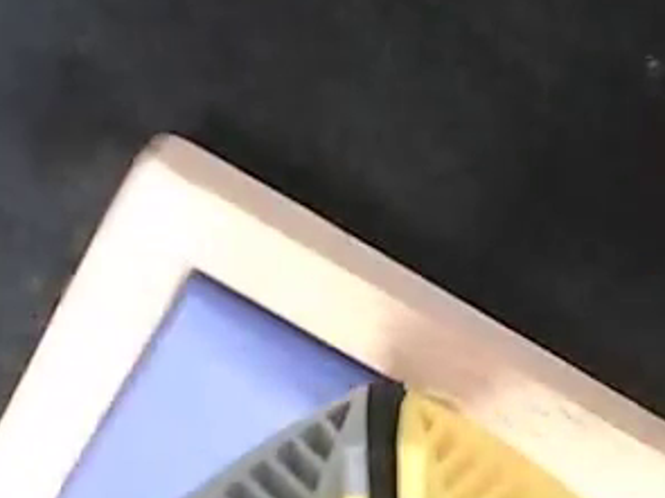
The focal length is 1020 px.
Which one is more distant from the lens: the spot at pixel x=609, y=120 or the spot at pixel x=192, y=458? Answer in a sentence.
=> It would be the spot at pixel x=192, y=458.
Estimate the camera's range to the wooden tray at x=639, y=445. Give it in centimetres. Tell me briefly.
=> Approximately 11.8 cm.
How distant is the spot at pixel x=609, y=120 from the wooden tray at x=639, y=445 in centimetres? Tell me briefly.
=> Around 3.9 cm.
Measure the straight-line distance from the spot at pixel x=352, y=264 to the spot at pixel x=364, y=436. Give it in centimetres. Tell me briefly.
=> Close to 1.9 cm.
